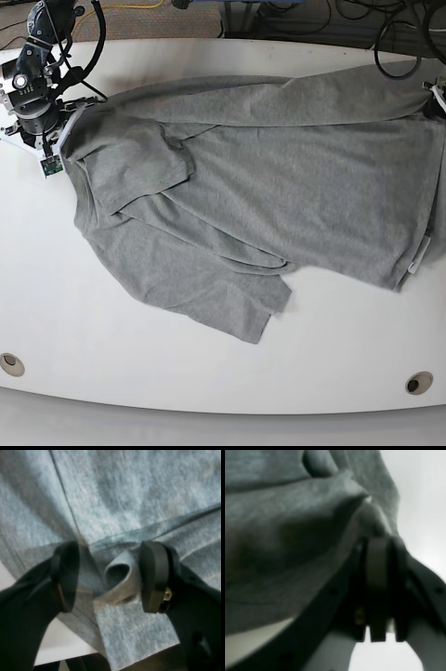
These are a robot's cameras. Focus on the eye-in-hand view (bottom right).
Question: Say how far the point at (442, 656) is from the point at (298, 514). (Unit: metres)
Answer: ~0.095 metres

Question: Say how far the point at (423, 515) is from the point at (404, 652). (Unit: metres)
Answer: ~0.106 metres

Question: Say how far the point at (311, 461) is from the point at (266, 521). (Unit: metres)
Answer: ~0.042 metres

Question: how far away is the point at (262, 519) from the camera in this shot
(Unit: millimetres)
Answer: ~128 millimetres

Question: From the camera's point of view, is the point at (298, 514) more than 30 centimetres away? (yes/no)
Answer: no

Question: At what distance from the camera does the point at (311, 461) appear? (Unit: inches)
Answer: ~5.5 inches

